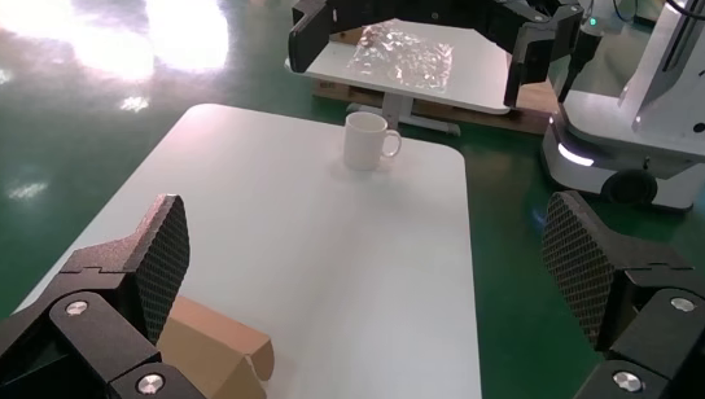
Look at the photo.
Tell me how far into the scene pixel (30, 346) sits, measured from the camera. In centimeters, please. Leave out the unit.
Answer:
10.1
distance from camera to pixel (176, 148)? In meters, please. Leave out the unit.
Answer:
0.924
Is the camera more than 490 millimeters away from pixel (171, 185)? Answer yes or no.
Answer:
Yes.
